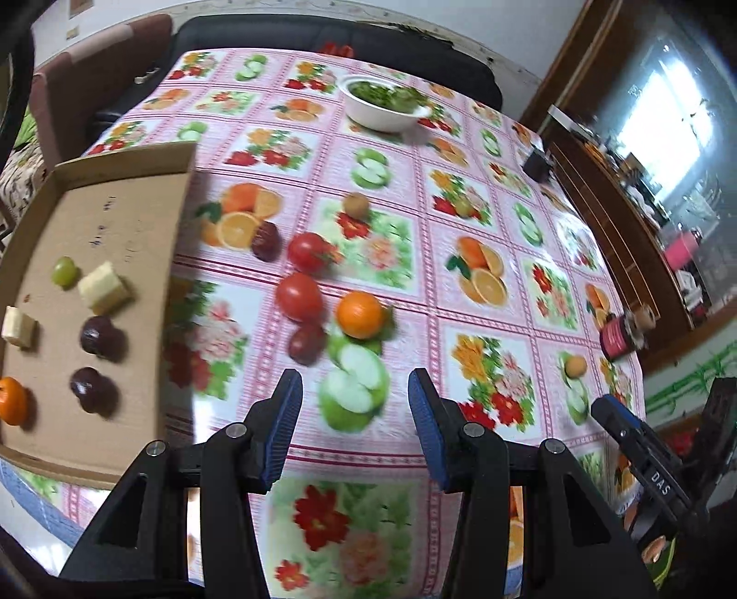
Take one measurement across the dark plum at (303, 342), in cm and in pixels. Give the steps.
True span ≈ 2.3 cm
Edge pixels: (291, 336), (322, 351)
Span in pixels = √((322 - 291)² + (351 - 336)²) = 34 px
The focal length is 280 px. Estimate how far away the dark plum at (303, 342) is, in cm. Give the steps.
Depth = focal length · true span / span in pixels = 280 · 2.3 / 34 = 18.9 cm
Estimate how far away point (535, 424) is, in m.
0.198
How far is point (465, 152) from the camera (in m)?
0.420
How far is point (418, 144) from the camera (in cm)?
37.7
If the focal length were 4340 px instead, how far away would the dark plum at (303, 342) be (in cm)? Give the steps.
Depth = focal length · true span / span in pixels = 4340 · 2.3 / 34 = 293.6 cm
